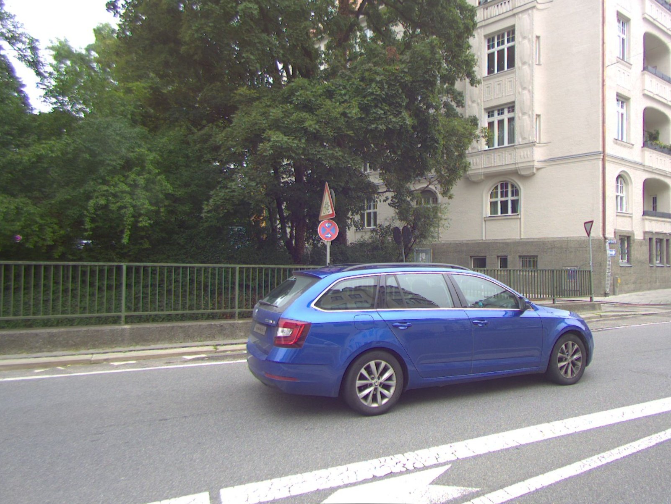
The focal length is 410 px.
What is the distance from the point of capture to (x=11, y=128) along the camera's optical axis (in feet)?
40.8

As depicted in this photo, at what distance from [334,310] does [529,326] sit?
2.47m

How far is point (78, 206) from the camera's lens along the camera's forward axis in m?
11.3

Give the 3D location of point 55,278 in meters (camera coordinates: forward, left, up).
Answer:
(12.21, 7.82, -0.72)

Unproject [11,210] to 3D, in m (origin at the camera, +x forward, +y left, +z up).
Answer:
(11.50, 8.46, 1.04)

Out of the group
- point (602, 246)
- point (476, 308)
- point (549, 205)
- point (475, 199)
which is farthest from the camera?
point (475, 199)

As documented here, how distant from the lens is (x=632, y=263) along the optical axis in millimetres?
20613

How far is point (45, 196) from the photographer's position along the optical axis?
12.4 meters

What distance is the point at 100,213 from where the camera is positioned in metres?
11.6

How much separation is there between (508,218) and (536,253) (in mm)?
2393

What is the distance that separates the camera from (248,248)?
46.5ft

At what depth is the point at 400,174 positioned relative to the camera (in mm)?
12412

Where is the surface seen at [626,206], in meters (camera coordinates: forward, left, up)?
(20.65, -15.32, 2.32)

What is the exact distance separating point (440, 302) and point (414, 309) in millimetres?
377

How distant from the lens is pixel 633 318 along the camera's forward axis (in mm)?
10513

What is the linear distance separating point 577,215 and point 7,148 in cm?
2222

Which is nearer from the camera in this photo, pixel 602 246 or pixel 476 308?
pixel 476 308

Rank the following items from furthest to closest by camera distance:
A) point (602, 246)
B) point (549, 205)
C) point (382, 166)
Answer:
point (549, 205), point (602, 246), point (382, 166)

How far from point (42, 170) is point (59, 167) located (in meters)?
0.43

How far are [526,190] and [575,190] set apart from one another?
2.38m

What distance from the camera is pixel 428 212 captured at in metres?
15.1

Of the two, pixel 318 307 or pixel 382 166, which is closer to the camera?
pixel 318 307

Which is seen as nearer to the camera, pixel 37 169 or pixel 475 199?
pixel 37 169
